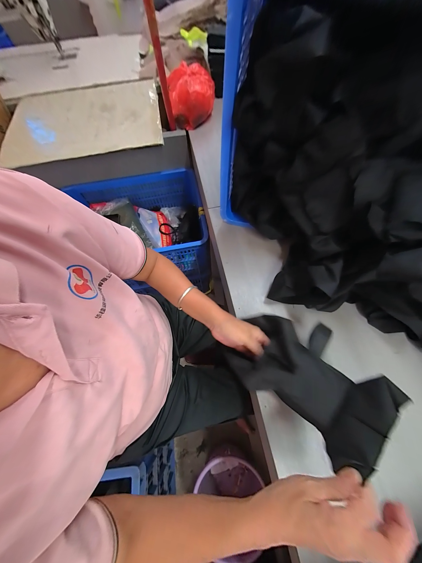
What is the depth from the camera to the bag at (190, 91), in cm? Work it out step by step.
Edges: (190, 63), (190, 130)
Physical span across the view ≈ 25.7 cm
Span in the image = 130 - 63 = 67 px
Focal length ≈ 180 px
Depth = focal length · physical span / span in the image = 180 · 25.7 / 67 = 69.0 cm
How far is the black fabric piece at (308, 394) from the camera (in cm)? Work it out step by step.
Edges: (244, 319), (387, 439)
Physical span across the view ≈ 31.4 cm
Span in the image = √((387 - 244)² + (439 - 319)²) = 187 px
Depth = focal length · physical span / span in the image = 180 · 31.4 / 187 = 30.2 cm
